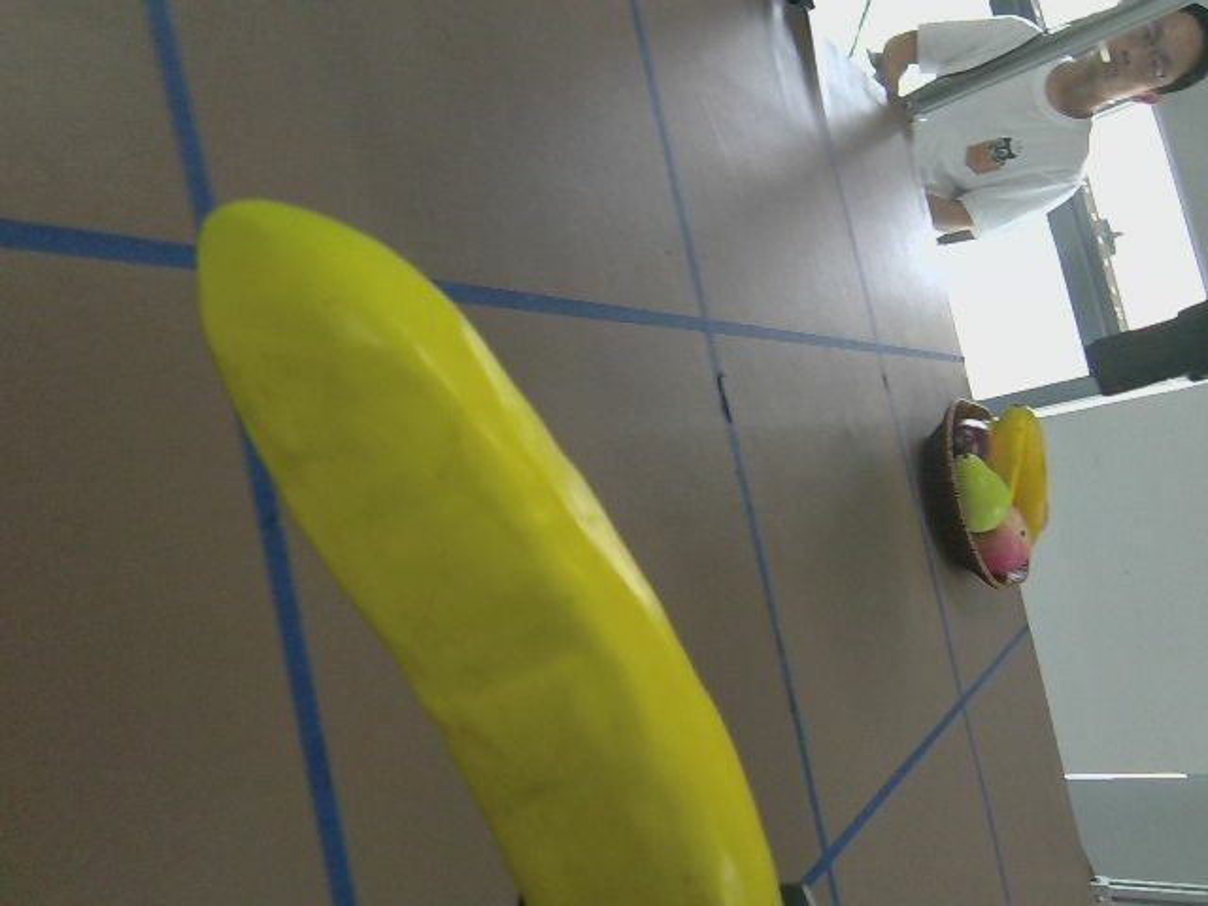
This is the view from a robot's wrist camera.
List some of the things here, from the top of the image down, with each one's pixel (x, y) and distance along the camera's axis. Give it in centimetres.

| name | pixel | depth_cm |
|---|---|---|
| purple fruit | [969, 435] | 100.3 |
| green pear | [984, 497] | 96.3 |
| brown wicker basket | [940, 499] | 99.4 |
| red apple | [1005, 550] | 100.6 |

